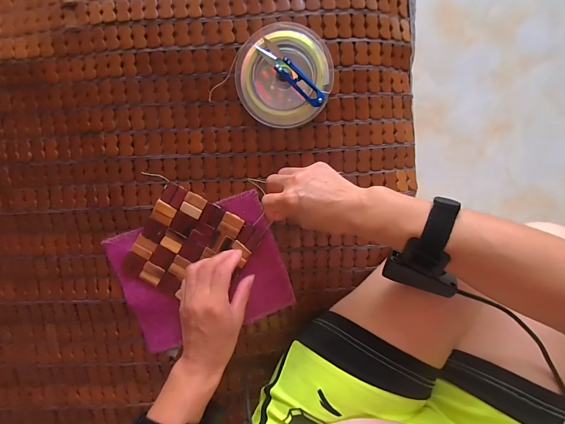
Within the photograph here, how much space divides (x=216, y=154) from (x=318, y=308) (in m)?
0.262

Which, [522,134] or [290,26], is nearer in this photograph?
[290,26]

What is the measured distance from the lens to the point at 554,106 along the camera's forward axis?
0.689 m

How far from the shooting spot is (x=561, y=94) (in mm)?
695

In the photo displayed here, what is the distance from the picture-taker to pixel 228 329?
32.2 centimetres

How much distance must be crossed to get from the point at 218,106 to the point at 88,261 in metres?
0.282

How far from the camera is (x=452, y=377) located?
0.372 meters

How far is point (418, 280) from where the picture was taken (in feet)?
0.987

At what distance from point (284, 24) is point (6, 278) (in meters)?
0.516

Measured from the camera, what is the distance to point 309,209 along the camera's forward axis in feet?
0.981

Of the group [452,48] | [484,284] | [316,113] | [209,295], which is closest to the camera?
[484,284]

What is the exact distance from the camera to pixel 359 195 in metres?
0.293

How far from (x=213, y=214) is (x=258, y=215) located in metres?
0.060

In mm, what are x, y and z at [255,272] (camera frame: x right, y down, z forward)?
(-38, 83, 394)

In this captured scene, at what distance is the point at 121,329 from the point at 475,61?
899mm

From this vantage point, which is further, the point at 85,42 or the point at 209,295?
the point at 85,42

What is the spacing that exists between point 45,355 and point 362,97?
57.9 cm

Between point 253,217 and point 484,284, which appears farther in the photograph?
point 253,217

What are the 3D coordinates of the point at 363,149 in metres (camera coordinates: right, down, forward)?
(0.104, -0.081, 0.369)

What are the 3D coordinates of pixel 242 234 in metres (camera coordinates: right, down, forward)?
(-0.054, 0.030, 0.386)

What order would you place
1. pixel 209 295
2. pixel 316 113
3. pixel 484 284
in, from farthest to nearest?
pixel 316 113 > pixel 209 295 > pixel 484 284

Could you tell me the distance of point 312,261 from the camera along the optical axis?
0.399m

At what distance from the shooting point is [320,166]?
0.329 metres
